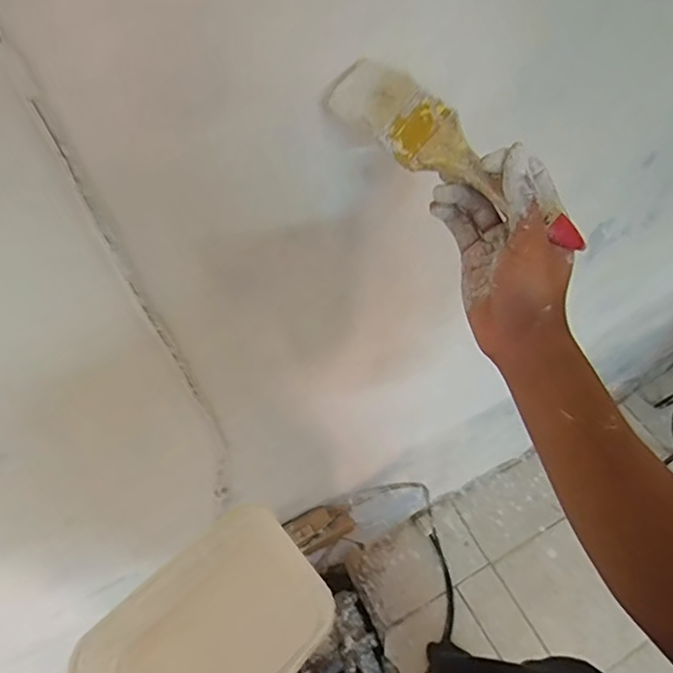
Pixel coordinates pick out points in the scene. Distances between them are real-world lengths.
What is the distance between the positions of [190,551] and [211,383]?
0.163 meters

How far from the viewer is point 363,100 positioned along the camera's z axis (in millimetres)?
336

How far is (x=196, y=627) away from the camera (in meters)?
0.413

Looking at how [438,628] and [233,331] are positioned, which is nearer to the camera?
[233,331]

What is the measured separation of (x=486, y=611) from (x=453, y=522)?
7.73 inches

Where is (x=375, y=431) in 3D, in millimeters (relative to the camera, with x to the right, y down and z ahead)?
(65, 161, 903)

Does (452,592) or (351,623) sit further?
(452,592)

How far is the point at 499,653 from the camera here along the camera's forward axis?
112.8 centimetres

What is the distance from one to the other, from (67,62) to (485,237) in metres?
0.264

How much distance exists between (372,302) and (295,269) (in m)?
0.112

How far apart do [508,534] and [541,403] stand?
1.027 meters

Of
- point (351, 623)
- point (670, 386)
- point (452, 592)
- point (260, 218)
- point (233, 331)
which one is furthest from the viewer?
point (670, 386)

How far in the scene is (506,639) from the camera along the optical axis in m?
1.144

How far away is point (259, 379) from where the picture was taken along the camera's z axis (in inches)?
22.43

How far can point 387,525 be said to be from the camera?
124.8 cm

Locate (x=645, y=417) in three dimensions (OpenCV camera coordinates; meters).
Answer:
(0.804, 0.212, 1.393)

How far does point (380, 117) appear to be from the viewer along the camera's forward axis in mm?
334

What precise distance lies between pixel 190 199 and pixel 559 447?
301 mm

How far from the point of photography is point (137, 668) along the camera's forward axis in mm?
388

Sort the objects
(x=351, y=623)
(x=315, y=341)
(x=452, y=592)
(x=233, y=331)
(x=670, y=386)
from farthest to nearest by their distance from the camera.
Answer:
(x=670, y=386) > (x=452, y=592) > (x=351, y=623) > (x=315, y=341) > (x=233, y=331)

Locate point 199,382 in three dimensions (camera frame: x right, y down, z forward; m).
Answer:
(-0.133, 0.045, 0.520)

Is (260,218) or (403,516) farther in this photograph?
(403,516)

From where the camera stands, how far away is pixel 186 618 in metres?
0.414
